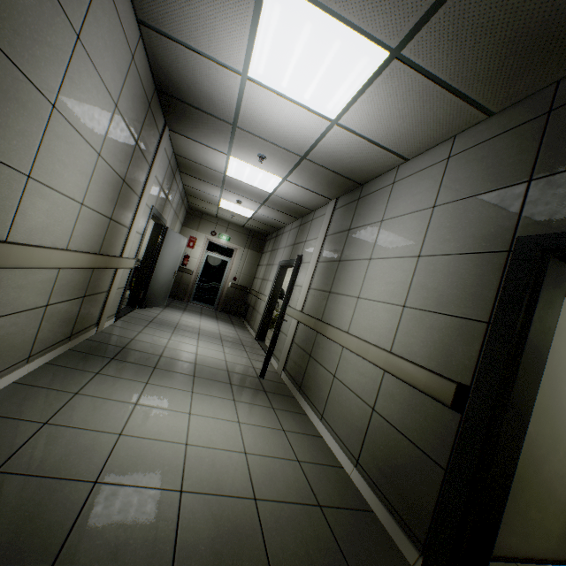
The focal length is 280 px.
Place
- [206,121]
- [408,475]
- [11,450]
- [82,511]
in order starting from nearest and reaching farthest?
[82,511] → [11,450] → [408,475] → [206,121]

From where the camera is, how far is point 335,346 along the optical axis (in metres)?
3.55

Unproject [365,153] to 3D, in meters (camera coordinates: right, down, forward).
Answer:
(0.99, -1.55, 3.39)

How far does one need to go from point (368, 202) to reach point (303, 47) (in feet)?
6.89

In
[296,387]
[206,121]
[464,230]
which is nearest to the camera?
[464,230]

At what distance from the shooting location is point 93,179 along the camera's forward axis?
2656mm

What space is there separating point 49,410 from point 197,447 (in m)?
1.16

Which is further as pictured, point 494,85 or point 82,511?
point 494,85

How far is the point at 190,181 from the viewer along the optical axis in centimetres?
688

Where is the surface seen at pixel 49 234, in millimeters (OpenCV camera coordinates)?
(-1857, -383, 2246)

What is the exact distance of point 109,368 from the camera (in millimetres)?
3186

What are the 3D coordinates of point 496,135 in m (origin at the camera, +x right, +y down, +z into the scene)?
(1.68, -1.16, 2.22)

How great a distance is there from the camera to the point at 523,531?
1.87 m

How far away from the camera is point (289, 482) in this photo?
7.29ft

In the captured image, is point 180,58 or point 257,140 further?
point 257,140

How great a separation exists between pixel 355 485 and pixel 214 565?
1474mm

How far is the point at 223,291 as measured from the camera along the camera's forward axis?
10.8 m

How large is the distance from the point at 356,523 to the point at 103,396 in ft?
7.67

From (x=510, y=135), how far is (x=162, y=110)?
13.3 ft

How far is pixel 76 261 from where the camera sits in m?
2.74

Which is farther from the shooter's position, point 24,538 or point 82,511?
point 82,511

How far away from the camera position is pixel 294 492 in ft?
6.98

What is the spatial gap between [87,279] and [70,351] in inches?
33.9
